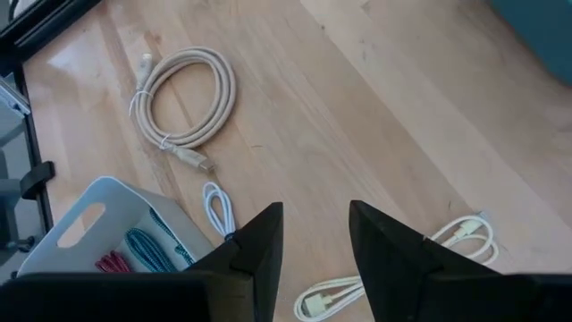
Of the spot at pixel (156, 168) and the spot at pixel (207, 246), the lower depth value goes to the spot at pixel (207, 246).
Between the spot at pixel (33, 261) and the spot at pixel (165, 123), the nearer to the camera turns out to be the spot at pixel (33, 261).
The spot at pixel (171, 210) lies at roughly 0.31 metres from the camera.
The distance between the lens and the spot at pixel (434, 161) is 0.26 metres.
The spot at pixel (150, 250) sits 0.30 metres from the camera.
